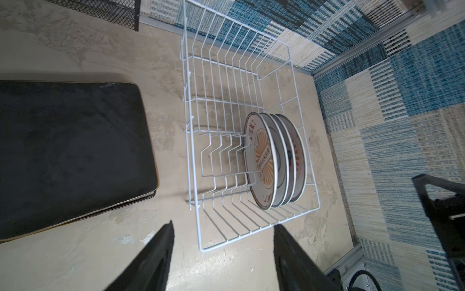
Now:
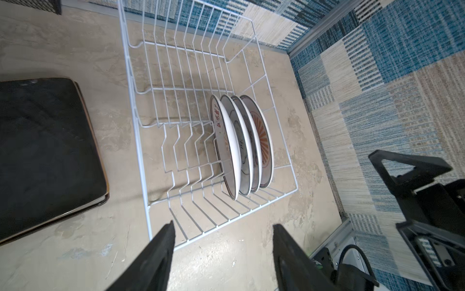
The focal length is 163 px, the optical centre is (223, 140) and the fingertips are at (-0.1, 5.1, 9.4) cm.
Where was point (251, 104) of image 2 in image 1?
[287, 123]
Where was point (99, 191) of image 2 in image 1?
[151, 186]
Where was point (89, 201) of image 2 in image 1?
[143, 193]
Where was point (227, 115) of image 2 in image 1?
[269, 132]
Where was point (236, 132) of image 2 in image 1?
[277, 148]
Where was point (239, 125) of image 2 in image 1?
[281, 142]
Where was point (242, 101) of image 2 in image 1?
[280, 119]
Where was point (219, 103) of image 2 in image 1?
[263, 120]
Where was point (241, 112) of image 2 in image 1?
[281, 130]
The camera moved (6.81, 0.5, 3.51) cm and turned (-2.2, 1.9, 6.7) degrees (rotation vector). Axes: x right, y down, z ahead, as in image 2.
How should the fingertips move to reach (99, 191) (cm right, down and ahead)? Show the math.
Match in image 1: (151, 186)
Lens distortion: small
With the camera's turn undone = (151, 186) rotated by (2.2, -1.9, -6.7) degrees = (151, 188)
Disparity in x = 151 − 99 = 52 px
Pixels from centre = 151 − 223 = -72 px
Depth = (focal length × move right − pixels from centre × move ahead) / disparity = (163 × 6.81 − (-72) × 3.51) / 52 = (1110.03 − (-252.72)) / 52 = 1362.75 / 52 = 26.2 cm
Right of the camera ≈ -20.0 cm
Down from the camera ≈ 7.7 cm
From the fingertips = (right, down, depth) − fingertips = (-20.0, 7.7, 26.2) − (-0.1, 5.1, 9.4) = (-19.9, 2.6, 16.8) cm
If I closed now, would that point be between the fingertips? no
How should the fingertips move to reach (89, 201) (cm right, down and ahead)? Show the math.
Match in image 1: (143, 193)
Lens distortion: small
With the camera's turn undone = (143, 193) rotated by (2.2, -1.9, -6.7) degrees = (144, 196)
Disparity in x = 144 − 89 = 55 px
Pixels from centre = 144 − 223 = -79 px
Depth = (focal length × move right − pixels from centre × move ahead) / disparity = (163 × 6.81 − (-79) × 3.51) / 55 = (1110.03 − (-277.29)) / 55 = 1387.32 / 55 = 25.2 cm
Right of the camera ≈ -20.7 cm
Down from the camera ≈ 8.9 cm
From the fingertips = (right, down, depth) − fingertips = (-20.7, 8.9, 25.2) − (-0.1, 5.1, 9.4) = (-20.6, 3.8, 15.8) cm
If I closed now, would that point be between the fingertips? no
